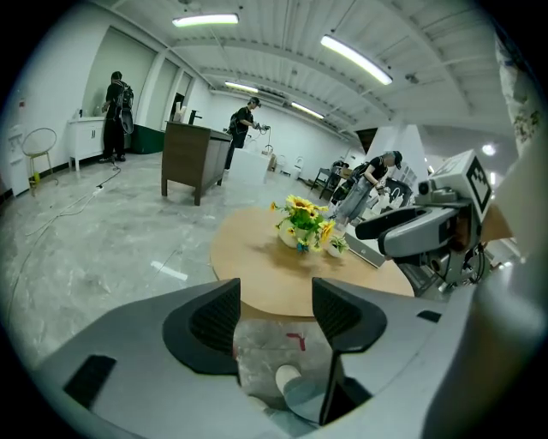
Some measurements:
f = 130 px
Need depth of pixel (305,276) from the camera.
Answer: 0.345 meters
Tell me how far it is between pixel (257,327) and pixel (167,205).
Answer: 1.280 meters
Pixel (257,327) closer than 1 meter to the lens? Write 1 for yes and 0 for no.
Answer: 1
